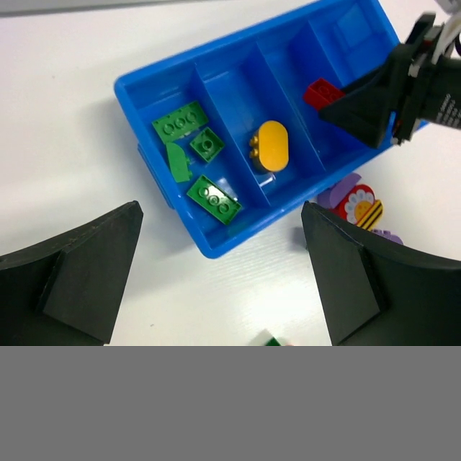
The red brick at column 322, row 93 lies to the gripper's right.
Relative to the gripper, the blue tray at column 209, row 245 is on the left.
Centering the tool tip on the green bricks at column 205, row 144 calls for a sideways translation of 3 centimetres to the left.
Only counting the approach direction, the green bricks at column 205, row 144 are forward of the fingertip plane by 17 centimetres.
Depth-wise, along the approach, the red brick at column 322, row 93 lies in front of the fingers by 21 centimetres.
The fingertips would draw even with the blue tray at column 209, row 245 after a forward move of 4 centimetres.
